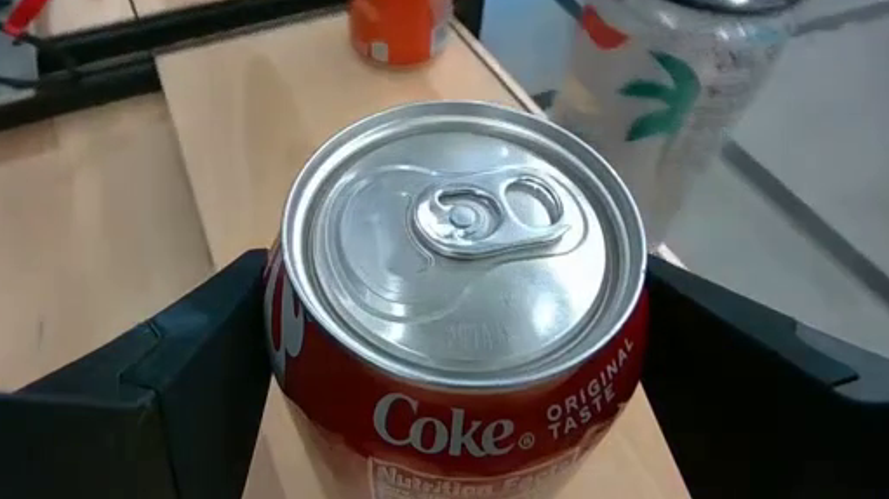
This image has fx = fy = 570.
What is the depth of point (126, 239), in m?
0.329
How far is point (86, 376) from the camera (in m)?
0.061
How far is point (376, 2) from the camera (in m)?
0.328
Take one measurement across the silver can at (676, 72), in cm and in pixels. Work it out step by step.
Physical size ≈ 5.4 cm
Edges: (582, 19), (742, 110)
Apparent size = √((742 − 582)² + (110 − 19)²) = 184 px
